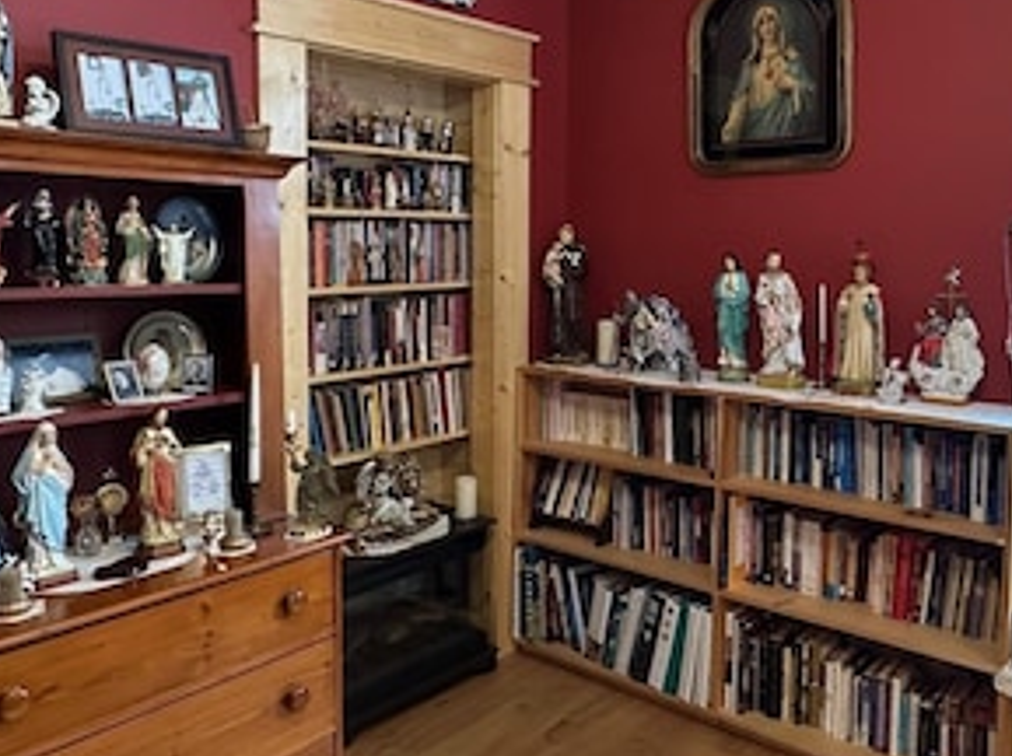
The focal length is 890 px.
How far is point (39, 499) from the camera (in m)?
1.70
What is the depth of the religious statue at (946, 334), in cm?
239.6
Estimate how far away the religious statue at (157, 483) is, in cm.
181.4
